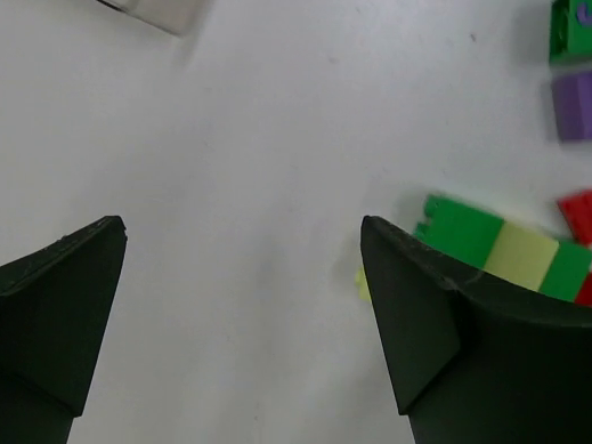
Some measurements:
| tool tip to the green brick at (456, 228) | 123 mm. |
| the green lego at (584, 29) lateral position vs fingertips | Right by 145 mm. |
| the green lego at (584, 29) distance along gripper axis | 85 mm. |
